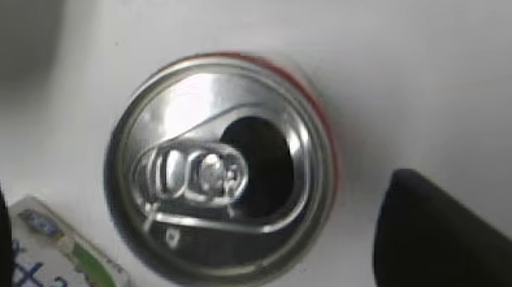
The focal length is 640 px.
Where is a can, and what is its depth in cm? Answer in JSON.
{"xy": [220, 169], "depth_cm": 14.1}
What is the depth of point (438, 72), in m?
0.268
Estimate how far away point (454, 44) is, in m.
0.266
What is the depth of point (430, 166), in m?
0.270
